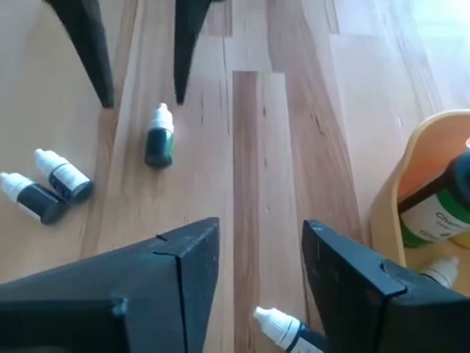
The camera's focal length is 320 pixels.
(1) I'd like the real length of the white-capped bottle near x=73, y=185, please.
Solution: The estimate for the length of the white-capped bottle near x=73, y=185 is 0.05 metres.
(2) How long would a straight line from the white-capped bottle near x=73, y=185 to the dark bottle near x=45, y=206 be?
Solution: The vector from the white-capped bottle near x=73, y=185 to the dark bottle near x=45, y=206 has a length of 0.02 metres.
(3) For my lab report, what is the width of the white-capped bottle near x=73, y=185?
Solution: To fit around the white-capped bottle near x=73, y=185, the fingers should spread 0.02 metres.
(4) How far is the orange tray near x=437, y=143 from me, looking through this camera?
Solution: The orange tray near x=437, y=143 appears at a camera distance of 0.18 metres.
